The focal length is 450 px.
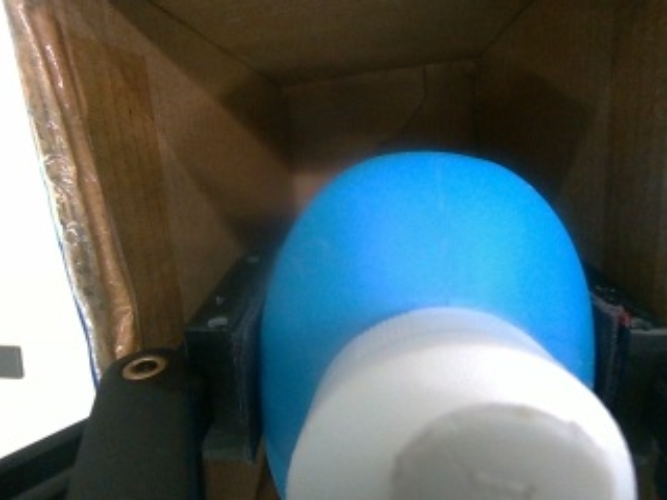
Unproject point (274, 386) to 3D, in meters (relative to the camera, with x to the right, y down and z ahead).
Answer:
(-0.010, 0.023, 0.078)

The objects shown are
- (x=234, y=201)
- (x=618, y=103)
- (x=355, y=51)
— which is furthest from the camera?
(x=355, y=51)

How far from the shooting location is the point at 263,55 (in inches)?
5.92

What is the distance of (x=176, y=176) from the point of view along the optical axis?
100 millimetres

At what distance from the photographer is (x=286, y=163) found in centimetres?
20.9

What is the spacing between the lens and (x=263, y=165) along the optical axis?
0.171 metres

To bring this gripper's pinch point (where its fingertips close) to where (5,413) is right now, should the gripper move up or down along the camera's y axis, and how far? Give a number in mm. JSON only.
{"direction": "down", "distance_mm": 95}

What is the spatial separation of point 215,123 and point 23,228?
7.97 inches

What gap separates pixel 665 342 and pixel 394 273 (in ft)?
0.141

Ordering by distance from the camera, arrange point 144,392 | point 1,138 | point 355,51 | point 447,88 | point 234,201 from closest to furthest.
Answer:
1. point 144,392
2. point 234,201
3. point 355,51
4. point 447,88
5. point 1,138

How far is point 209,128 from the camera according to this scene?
121 mm

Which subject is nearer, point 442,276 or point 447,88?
point 442,276

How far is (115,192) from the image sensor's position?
0.078 metres

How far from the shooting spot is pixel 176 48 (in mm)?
104

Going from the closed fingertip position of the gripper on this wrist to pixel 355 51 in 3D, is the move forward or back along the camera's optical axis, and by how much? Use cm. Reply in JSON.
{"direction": "forward", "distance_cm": 5.2}

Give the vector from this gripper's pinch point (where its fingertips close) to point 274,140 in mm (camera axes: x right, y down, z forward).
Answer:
(-41, -53, 78)

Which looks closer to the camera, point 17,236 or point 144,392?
point 144,392

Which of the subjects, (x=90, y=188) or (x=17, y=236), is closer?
(x=90, y=188)

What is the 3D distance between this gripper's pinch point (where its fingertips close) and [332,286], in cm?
4.3

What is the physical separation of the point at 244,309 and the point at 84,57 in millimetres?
47

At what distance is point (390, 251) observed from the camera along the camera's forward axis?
72mm

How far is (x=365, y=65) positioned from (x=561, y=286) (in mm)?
147

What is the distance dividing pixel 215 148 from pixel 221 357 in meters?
0.070

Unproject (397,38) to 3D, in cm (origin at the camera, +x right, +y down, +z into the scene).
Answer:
(2.2, -7.3, 15.4)

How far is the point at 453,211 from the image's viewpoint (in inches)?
2.86

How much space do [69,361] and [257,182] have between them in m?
0.201

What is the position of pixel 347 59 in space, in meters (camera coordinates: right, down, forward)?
(0.005, -0.074, 0.175)
